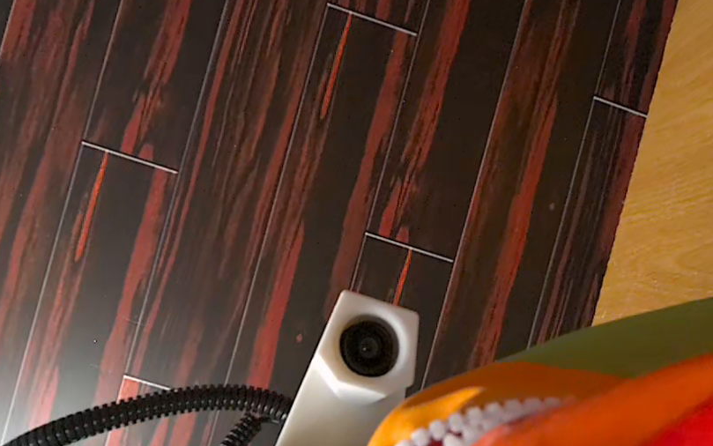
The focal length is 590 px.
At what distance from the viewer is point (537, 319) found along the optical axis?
0.698 metres

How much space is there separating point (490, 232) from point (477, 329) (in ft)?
0.364

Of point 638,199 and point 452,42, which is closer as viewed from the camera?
point 638,199

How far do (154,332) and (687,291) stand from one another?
556 mm

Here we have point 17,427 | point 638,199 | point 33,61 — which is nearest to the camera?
point 638,199

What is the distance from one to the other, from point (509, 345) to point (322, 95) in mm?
359

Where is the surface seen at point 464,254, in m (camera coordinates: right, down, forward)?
(0.134, 0.038, 0.706)

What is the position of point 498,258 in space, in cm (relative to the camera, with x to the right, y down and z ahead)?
(17.5, 4.3, 70.6)

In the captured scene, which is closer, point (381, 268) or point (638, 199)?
point (638, 199)

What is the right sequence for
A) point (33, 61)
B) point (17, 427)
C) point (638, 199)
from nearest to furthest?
point (638, 199) → point (17, 427) → point (33, 61)

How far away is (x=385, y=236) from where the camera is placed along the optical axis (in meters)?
0.708

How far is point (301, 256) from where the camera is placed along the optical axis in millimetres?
704

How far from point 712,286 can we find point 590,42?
0.397m

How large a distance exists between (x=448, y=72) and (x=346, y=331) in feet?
1.864

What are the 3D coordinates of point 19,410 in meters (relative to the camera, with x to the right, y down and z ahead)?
(-0.383, 0.204, 0.682)

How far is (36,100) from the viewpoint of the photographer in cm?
72.1

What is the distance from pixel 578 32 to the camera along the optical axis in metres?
0.736

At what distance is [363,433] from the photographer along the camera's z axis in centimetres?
20.5

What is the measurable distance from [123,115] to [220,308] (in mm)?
237

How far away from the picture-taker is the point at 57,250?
2.301 ft

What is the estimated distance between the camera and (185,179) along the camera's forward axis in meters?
0.711

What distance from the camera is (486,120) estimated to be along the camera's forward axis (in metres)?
0.723

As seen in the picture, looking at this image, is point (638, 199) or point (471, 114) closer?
point (638, 199)
